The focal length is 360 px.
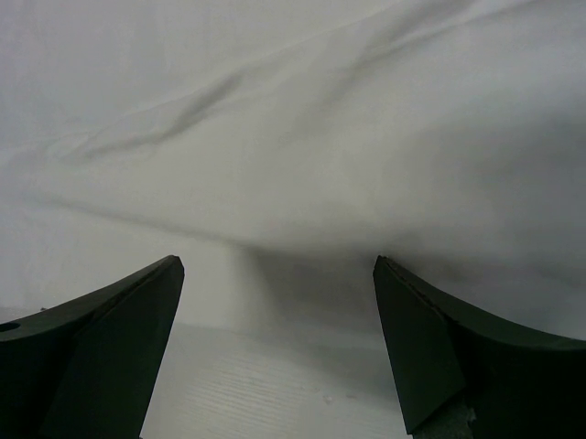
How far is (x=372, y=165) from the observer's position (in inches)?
5.55

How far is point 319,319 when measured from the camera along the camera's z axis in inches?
6.98

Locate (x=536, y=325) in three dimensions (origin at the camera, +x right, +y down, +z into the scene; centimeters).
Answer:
(8.9, 3.7, 13.0)

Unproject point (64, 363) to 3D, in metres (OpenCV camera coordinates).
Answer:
(-0.047, 0.029, 0.073)

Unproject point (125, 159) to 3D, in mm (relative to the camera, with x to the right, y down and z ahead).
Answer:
(-97, -38, 208)

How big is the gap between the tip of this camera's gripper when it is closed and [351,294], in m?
0.039

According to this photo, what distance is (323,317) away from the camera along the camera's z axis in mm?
176

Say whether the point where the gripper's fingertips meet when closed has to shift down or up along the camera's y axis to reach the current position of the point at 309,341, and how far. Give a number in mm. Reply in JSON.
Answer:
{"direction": "down", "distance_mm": 44}

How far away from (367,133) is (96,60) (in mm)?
157

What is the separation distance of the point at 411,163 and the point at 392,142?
11mm

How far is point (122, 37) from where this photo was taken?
180 millimetres

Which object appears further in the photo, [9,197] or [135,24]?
[9,197]

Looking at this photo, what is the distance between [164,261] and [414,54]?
0.115 metres

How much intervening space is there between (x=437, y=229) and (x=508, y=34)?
0.067 metres

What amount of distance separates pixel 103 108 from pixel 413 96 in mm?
170

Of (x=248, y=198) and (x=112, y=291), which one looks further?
(x=248, y=198)

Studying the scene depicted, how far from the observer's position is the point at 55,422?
73 mm

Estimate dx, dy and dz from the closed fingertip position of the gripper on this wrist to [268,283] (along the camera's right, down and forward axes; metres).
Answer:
(-0.006, 0.013, 0.036)

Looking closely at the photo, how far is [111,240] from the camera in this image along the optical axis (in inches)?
9.43

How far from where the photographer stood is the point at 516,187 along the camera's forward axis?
12.0 cm

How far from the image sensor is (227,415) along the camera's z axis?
0.786ft

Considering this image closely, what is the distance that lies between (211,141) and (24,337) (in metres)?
0.127

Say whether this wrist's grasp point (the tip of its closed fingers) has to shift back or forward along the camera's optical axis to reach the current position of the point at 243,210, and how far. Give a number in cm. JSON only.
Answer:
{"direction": "forward", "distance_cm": 2.9}

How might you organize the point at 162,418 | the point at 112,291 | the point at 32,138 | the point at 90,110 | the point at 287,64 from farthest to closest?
the point at 162,418
the point at 32,138
the point at 90,110
the point at 287,64
the point at 112,291

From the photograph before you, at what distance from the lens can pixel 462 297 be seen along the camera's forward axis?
0.140 meters

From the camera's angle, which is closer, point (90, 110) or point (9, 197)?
point (90, 110)

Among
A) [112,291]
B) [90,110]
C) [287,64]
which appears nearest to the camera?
[112,291]
